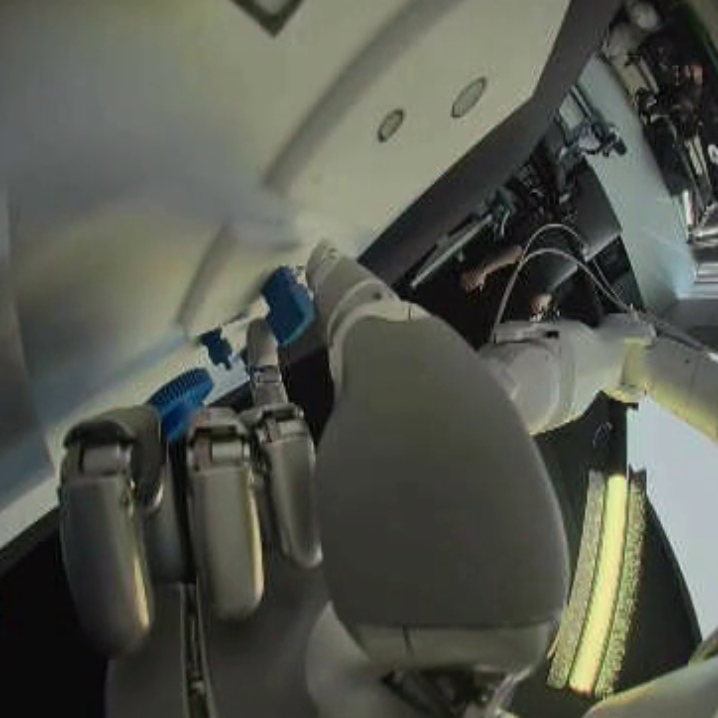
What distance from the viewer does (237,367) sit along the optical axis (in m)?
0.240

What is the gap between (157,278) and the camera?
0.237ft

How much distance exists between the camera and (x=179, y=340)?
0.379 feet

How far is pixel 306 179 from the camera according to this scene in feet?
0.282

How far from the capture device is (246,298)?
125 millimetres

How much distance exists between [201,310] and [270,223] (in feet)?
0.137

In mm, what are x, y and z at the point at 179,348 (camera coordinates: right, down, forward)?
(-97, -6, 123)

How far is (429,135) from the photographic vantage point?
0.382 ft

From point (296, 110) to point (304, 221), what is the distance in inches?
1.95

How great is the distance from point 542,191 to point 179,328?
731mm

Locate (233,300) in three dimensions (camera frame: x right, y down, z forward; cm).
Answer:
(-5.9, -2.3, 11.5)

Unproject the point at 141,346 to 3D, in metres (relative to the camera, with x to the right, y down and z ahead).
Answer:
(-0.093, -0.006, 0.091)

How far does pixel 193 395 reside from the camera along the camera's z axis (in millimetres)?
156

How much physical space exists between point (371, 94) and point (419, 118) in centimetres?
3.9

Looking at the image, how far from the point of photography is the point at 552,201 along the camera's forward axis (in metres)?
0.503

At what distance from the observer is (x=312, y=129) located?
0.234ft
